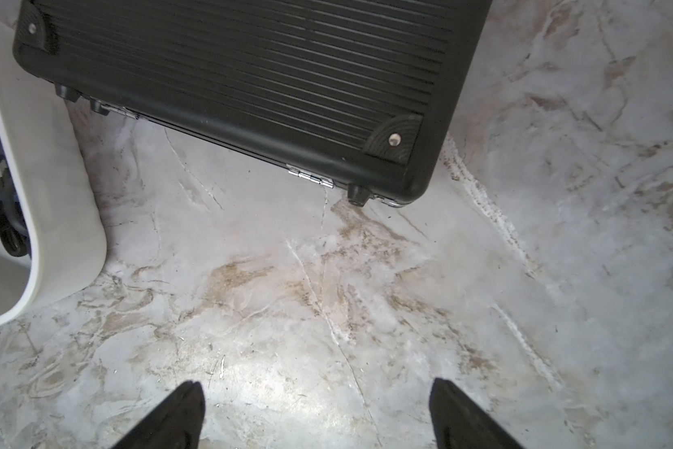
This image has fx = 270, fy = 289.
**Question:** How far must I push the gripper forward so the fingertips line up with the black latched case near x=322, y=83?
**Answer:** 11.0 centimeters

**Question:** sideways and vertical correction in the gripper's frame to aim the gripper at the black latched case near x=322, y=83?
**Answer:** right by 0.1 centimeters / up by 9.2 centimeters

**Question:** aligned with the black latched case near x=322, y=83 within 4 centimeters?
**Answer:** nope

